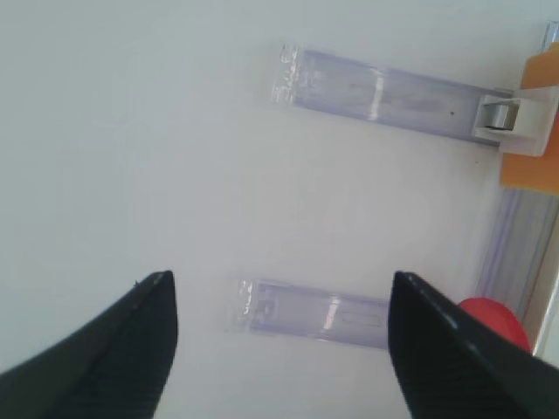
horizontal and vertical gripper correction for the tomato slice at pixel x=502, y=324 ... 4.8 inches right, then 3.4 inches down
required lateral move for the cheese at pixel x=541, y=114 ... right
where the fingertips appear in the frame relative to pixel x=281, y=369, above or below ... above
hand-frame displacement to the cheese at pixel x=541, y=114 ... 5.6 inches right, then 0.9 inches up, then 5.1 inches forward
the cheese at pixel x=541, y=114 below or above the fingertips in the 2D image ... above
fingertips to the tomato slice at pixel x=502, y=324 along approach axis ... 3.6 inches
